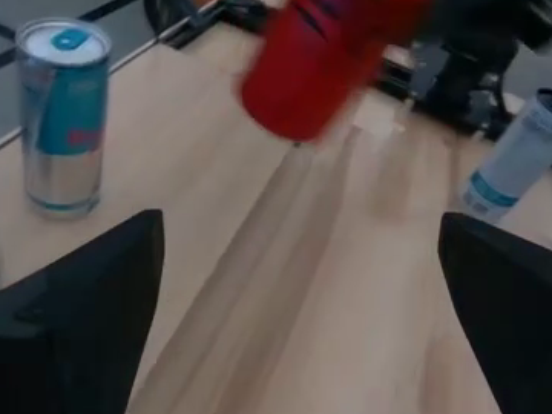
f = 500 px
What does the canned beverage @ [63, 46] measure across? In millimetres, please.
48mm
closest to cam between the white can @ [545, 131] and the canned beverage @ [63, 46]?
the canned beverage
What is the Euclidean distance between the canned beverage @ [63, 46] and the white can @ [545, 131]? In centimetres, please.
43.4cm
